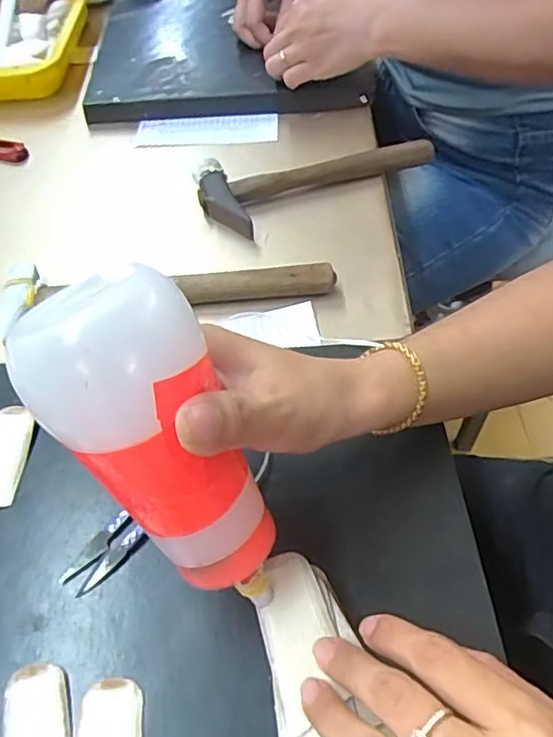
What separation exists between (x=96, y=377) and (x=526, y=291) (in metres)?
0.252

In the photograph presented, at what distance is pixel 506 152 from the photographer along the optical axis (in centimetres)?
66.3

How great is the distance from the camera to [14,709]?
10.58 inches

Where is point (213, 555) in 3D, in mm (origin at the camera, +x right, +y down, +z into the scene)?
(-25, 75, 232)

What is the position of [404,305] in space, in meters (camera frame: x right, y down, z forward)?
(0.096, -0.047, 0.451)

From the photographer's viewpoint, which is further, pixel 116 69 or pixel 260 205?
pixel 116 69

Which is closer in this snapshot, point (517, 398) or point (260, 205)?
point (517, 398)

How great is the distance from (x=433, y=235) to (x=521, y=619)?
42.1 cm

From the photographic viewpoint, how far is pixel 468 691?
204 mm

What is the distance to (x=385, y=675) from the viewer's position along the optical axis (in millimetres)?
217

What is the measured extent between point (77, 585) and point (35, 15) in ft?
2.195

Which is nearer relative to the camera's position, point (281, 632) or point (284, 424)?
point (284, 424)

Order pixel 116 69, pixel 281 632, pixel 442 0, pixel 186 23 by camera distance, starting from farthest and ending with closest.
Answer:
pixel 186 23 > pixel 116 69 > pixel 442 0 > pixel 281 632

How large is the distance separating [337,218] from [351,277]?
0.262 feet

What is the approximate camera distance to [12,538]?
1.054ft

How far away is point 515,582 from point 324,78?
476mm

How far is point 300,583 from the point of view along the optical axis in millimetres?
272

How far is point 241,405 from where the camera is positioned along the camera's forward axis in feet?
0.688

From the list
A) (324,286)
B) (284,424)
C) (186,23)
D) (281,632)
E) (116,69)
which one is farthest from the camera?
(186,23)

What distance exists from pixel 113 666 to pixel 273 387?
6.47 inches

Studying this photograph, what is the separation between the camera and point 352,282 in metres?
0.462

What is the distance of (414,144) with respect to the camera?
54.1 cm

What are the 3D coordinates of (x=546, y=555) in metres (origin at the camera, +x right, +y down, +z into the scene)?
(0.184, 0.128, 0.407)
